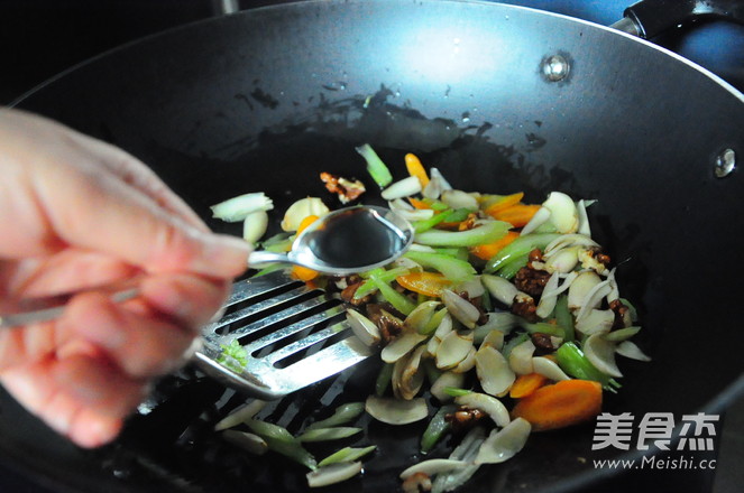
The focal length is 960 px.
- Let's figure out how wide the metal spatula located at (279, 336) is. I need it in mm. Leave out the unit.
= 76
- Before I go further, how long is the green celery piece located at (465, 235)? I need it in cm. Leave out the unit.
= 5.0
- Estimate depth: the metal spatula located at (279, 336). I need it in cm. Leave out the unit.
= 45.7
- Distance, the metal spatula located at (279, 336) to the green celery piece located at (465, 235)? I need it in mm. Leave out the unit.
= 114
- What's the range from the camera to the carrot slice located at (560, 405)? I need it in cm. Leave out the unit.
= 41.5
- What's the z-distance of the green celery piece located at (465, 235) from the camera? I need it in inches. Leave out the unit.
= 19.8
